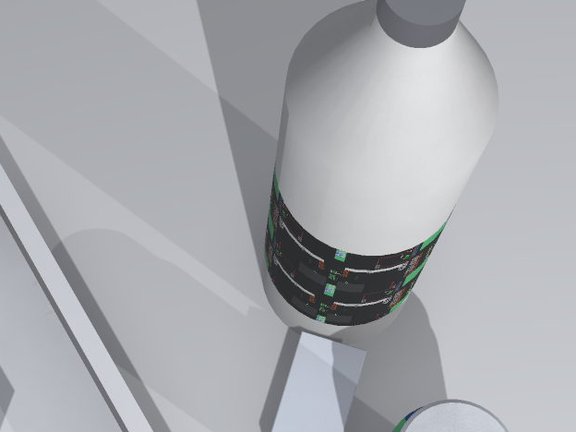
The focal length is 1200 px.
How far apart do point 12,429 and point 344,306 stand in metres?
0.199

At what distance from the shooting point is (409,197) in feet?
1.590

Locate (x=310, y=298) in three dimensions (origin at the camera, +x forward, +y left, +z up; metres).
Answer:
(0.627, -0.012, -0.043)

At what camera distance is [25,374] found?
67.2 centimetres

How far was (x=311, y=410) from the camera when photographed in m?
0.655

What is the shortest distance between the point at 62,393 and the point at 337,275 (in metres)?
0.189

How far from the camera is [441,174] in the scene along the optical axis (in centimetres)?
47.6

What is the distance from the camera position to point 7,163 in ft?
2.366

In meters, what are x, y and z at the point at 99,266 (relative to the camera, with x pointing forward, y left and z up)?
(0.701, 0.111, -0.029)

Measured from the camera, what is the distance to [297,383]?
25.96 inches

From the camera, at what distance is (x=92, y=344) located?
1.992 ft

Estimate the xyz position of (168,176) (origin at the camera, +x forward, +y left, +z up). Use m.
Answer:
(0.725, 0.072, 0.024)

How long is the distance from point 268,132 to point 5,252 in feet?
0.573

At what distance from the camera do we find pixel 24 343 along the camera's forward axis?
2.226 ft

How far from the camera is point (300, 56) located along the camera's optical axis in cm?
48.7

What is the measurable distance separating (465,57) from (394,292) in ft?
0.626
